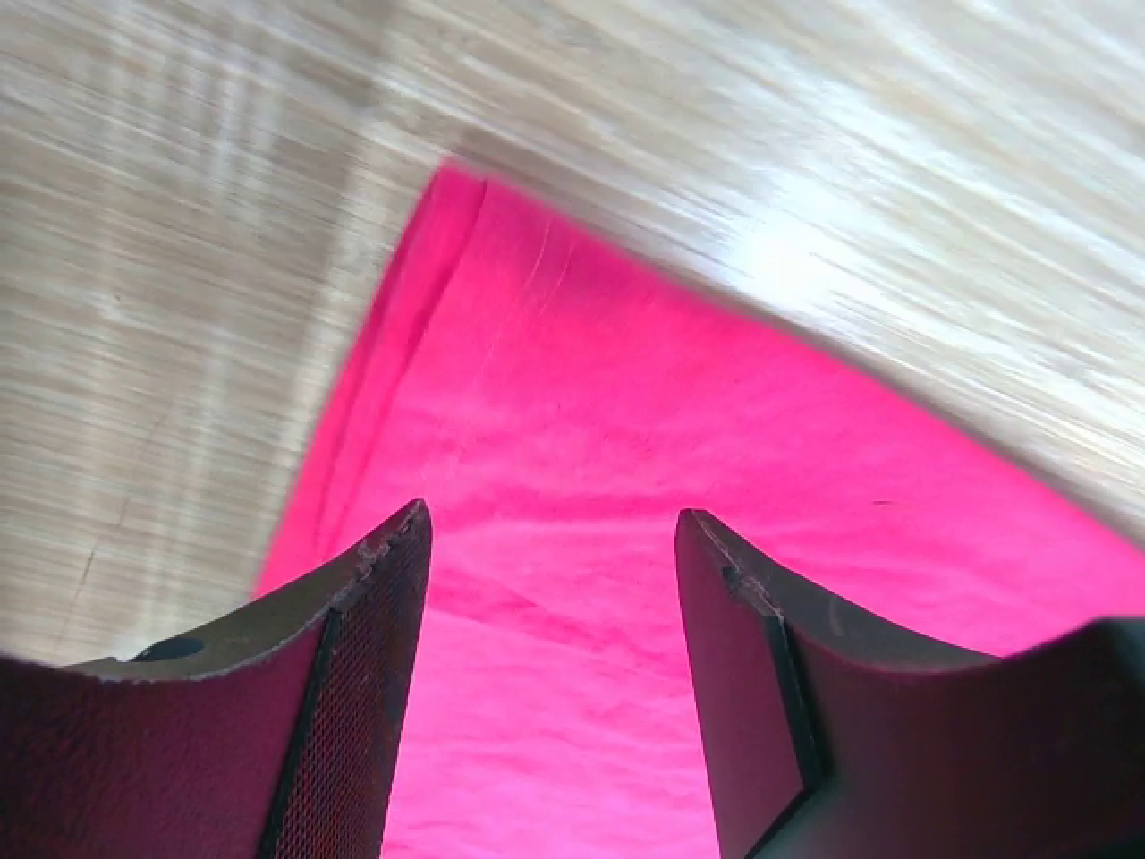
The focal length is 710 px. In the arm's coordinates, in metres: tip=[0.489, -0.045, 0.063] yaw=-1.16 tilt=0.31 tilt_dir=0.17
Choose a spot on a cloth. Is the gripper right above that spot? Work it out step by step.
Cloth: at (534, 385)
Going straight down, the gripper lands at: (547, 413)
Offset right in the image ~ -0.004 m
Offset up in the image ~ 0.009 m
Image right, in the arm's axes = (cos(yaw), sin(yaw)) = (cos(-1.16), sin(-1.16)) = (0.399, -0.917)
Image up, in the arm's axes = (-sin(yaw), cos(yaw)) = (0.917, 0.399)
Move = offset right * image right + offset up * image up = -0.004 * (0.399, -0.917) + 0.009 * (0.917, 0.399) = (0.007, 0.007) m
Goal = tip + move = (0.489, -0.045) + (0.007, 0.007) = (0.496, -0.038) m
Distance to move = sqrt(0.007**2 + 0.007**2) = 0.010 m
Lined up (within 0.02 m)? 0.010 < 0.02, so yes
